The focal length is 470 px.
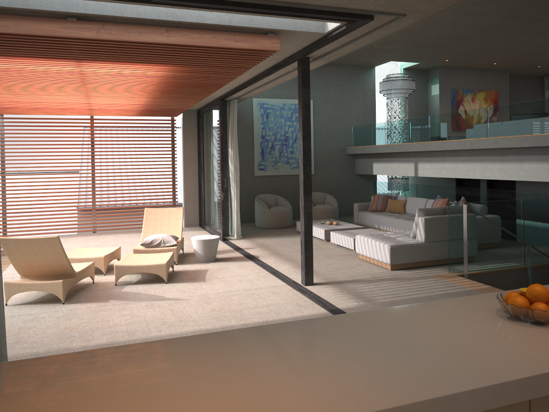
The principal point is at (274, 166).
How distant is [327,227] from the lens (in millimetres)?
9580

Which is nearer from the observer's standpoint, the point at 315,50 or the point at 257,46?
the point at 257,46

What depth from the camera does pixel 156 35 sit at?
447 cm

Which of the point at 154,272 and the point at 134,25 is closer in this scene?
the point at 134,25

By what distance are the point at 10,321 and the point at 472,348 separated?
16.0ft

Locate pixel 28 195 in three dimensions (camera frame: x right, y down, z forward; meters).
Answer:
(-8.80, 1.05, 16.96)

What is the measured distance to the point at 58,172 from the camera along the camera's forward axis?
1897 cm

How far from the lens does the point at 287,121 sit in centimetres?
1284

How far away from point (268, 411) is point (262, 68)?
587cm

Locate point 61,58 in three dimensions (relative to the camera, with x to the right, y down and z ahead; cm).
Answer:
(-229, -116, 511)

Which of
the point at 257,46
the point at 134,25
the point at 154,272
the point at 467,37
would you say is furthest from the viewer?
the point at 467,37

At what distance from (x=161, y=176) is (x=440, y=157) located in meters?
9.60

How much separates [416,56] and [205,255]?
26.6ft

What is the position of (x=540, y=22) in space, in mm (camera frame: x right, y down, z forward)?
(5326, -2884, 9499)

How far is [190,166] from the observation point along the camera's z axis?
12.0 meters

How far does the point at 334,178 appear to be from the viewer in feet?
43.9

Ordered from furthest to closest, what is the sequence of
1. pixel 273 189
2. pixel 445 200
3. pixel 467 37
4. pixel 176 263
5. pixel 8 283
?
pixel 273 189, pixel 467 37, pixel 445 200, pixel 176 263, pixel 8 283

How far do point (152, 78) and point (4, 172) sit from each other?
20.6 ft

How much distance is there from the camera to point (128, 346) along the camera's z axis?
6.15ft

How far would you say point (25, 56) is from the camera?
4.99 m

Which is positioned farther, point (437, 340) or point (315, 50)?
point (315, 50)

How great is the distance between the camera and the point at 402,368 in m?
1.63

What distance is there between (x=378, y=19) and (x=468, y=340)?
336 centimetres
